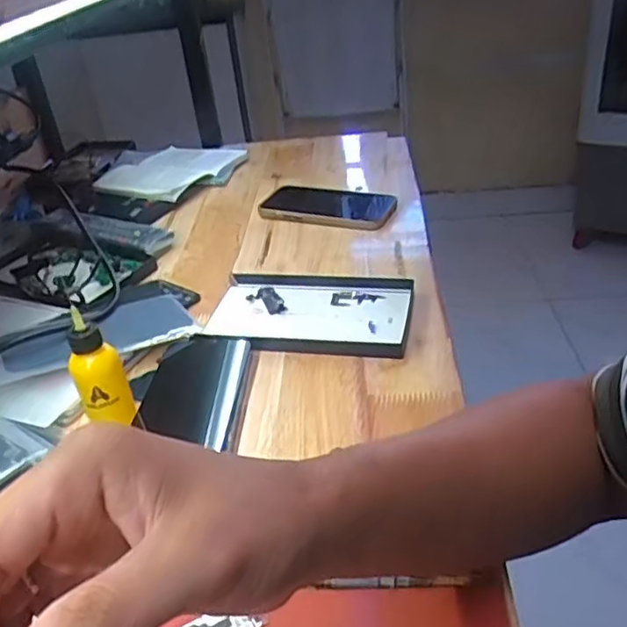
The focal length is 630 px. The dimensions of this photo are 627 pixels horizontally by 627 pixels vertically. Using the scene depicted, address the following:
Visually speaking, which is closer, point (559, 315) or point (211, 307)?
point (211, 307)

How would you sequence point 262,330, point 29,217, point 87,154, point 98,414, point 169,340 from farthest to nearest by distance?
point 87,154 → point 29,217 → point 262,330 → point 169,340 → point 98,414

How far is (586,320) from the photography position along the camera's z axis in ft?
5.140

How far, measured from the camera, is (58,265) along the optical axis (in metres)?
0.681

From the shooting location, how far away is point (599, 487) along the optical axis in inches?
14.20

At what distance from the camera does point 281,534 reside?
194 mm

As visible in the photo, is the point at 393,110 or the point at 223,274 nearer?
the point at 223,274

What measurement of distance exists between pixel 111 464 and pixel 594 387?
275 mm

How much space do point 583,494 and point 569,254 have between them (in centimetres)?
141.0

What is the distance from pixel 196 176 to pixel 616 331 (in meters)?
1.209

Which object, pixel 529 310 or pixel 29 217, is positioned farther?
pixel 529 310

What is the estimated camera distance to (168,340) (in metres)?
0.536

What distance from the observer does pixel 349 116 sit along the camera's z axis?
5.646 ft

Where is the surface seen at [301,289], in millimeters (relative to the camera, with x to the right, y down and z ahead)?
(-11, -23, 603)

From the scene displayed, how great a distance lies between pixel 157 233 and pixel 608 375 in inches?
20.09

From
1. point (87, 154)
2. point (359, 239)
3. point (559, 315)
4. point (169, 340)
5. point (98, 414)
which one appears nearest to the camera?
point (98, 414)

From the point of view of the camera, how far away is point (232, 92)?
1775 mm

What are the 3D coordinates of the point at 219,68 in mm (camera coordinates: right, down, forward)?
(-262, -687, 1753)

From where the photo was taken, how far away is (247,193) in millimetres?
822

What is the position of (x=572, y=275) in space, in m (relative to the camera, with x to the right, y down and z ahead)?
(0.659, -0.097, 1.590)

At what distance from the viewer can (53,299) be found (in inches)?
24.73

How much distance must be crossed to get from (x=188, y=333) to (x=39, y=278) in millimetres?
222

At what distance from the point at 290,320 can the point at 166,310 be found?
11.6cm
